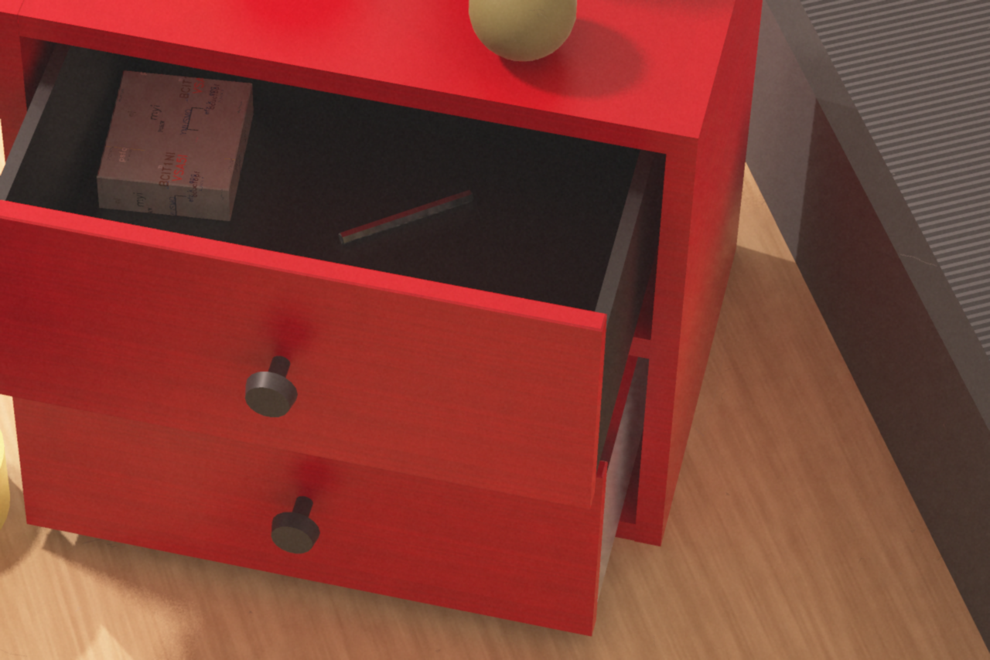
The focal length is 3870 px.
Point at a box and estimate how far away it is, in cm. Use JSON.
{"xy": [175, 145], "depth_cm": 218.1}
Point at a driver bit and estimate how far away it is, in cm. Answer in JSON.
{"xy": [406, 216], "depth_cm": 217.8}
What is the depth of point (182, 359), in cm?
203.8
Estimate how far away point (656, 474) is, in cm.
222.2
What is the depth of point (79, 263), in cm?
199.7
